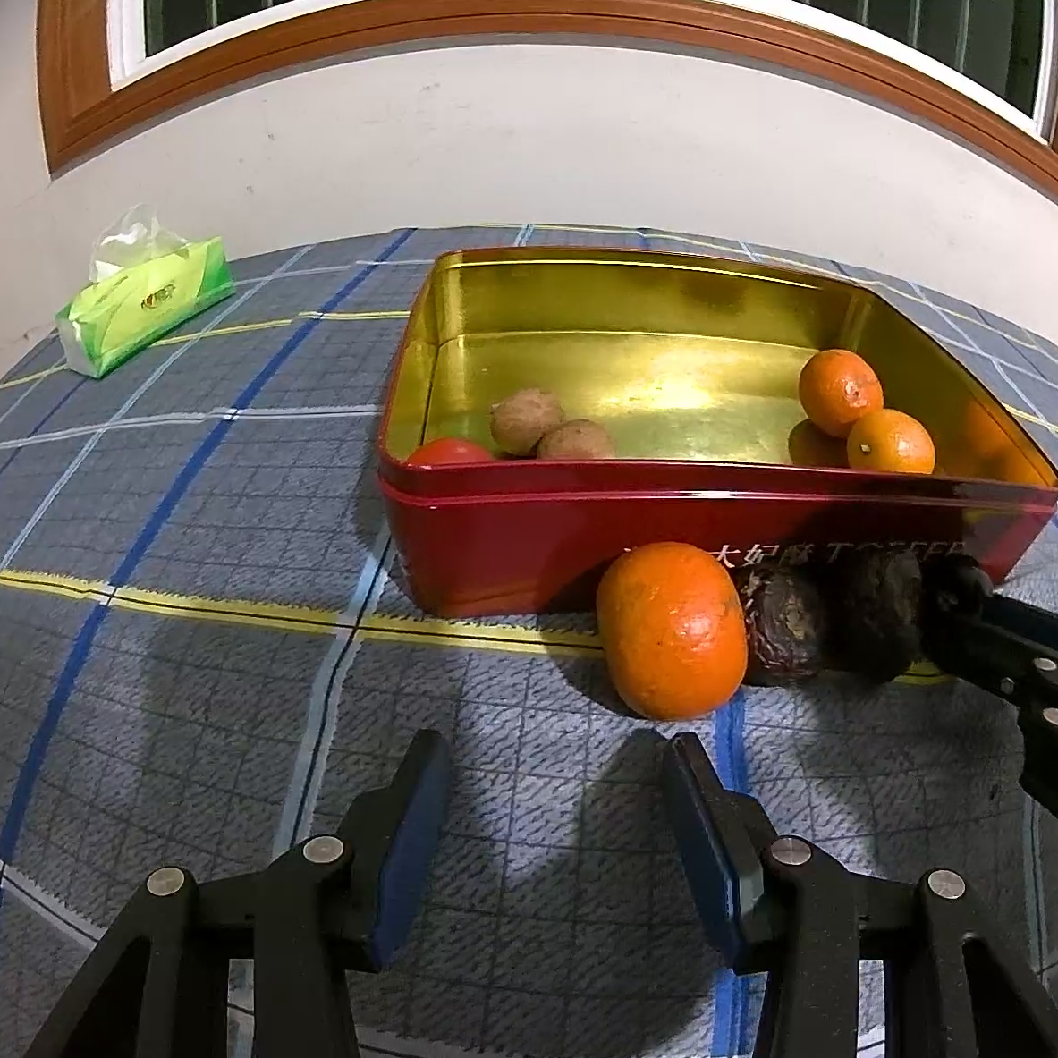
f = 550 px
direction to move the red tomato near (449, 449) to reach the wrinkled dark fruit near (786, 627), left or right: right
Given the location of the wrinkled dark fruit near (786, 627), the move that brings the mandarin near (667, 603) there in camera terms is 35 millimetres right, 6 millimetres down and 17 millimetres forward.
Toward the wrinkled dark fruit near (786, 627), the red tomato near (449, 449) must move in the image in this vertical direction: down.
